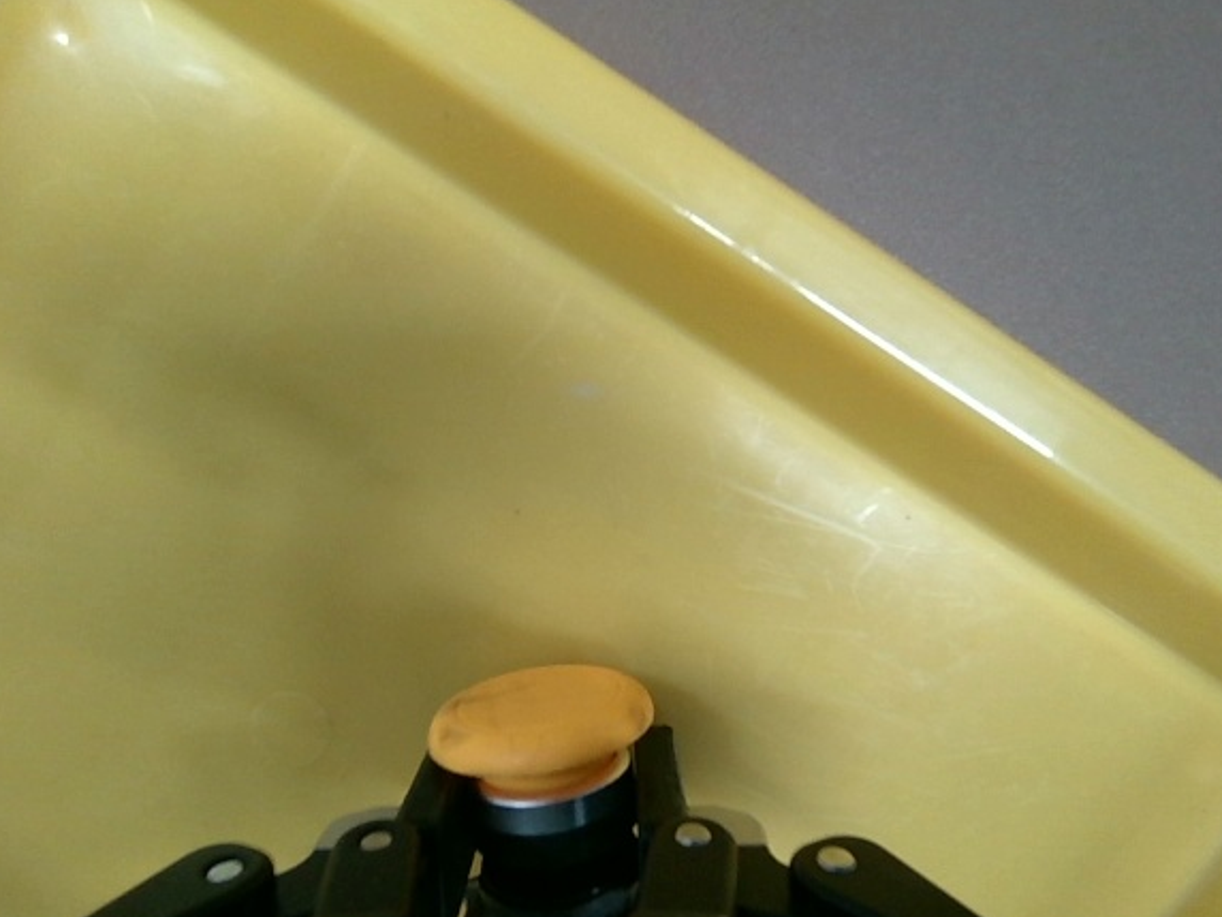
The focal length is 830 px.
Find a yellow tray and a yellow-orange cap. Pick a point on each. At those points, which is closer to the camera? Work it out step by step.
Yellow tray: pixel (379, 368), depth ≈ 15.4 cm
Yellow-orange cap: pixel (541, 732), depth ≈ 13.1 cm
Depths: 13.1 < 15.4
Answer: yellow-orange cap
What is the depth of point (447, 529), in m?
0.158
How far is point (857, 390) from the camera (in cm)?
14.2
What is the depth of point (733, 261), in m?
0.128
